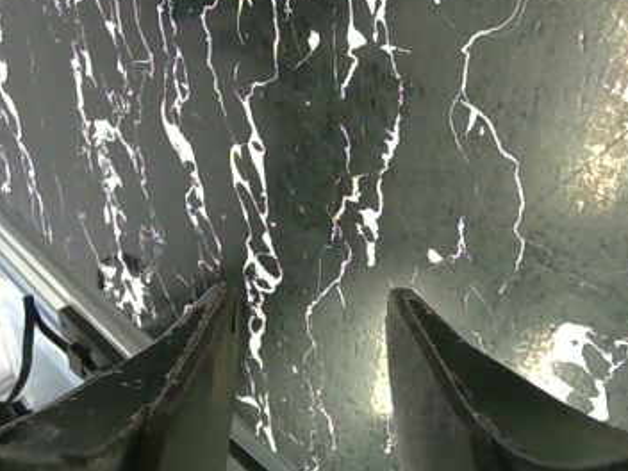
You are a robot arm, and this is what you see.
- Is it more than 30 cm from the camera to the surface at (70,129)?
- Yes.
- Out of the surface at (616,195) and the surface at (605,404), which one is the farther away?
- The surface at (605,404).
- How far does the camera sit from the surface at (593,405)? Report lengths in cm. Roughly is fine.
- Around 23 cm.
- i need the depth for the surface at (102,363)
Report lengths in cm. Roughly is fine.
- Around 56 cm.
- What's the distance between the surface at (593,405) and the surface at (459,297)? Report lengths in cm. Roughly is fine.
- Around 6 cm.
